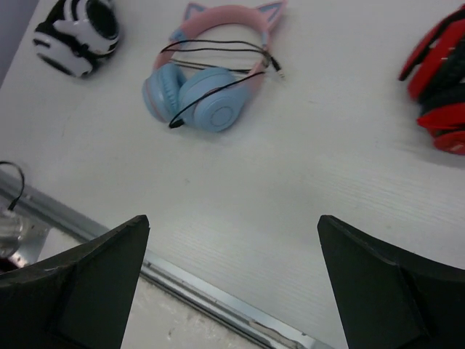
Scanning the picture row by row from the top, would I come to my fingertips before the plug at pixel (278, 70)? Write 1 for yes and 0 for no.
0.
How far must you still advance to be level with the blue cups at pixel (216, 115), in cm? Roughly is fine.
Roughly 22 cm.
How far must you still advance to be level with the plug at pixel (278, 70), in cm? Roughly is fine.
Roughly 29 cm.
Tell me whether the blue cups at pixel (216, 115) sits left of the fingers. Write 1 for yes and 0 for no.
1
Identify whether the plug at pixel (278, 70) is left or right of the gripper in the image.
Right.
